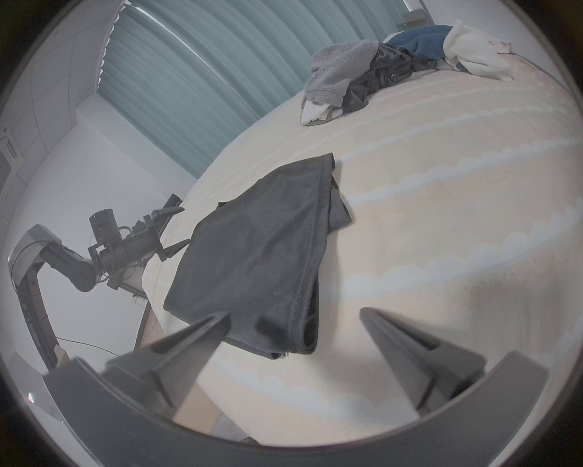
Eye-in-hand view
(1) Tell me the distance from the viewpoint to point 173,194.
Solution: 2.05 m
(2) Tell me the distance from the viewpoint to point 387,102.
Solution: 0.19 m
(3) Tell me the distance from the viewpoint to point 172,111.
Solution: 1.33 m
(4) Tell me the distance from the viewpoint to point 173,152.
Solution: 1.90 m
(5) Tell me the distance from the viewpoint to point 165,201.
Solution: 2.19 m
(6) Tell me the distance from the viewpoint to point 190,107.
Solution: 1.30 m
